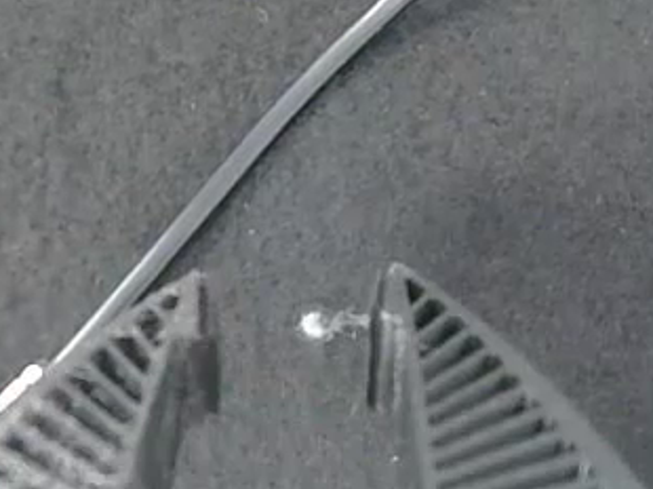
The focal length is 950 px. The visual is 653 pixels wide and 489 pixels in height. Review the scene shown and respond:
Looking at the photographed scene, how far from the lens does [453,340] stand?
11.6 centimetres

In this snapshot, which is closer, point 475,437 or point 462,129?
point 475,437

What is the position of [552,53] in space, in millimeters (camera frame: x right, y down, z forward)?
(44, -37, 186)

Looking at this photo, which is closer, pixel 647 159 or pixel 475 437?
pixel 475 437

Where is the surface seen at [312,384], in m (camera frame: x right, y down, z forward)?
(-0.003, 0.025, 0.176)

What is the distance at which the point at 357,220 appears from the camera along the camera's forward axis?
0.600 ft

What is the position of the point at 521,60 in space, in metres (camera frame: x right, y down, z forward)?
(0.038, -0.036, 0.187)

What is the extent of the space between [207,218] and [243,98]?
0.086ft

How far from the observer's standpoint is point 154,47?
0.650ft

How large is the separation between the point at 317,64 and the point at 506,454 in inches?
4.35

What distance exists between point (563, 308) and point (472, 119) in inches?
1.57

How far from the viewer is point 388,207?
0.600ft

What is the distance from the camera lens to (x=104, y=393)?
0.110 m

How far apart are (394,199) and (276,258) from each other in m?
0.025

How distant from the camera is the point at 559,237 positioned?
0.177m

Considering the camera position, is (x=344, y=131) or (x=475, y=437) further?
(x=344, y=131)

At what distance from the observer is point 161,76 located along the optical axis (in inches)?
7.72

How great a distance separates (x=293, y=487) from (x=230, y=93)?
78 mm

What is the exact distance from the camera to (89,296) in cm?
18.7

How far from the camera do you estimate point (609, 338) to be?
171 mm

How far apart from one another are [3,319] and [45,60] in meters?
0.056
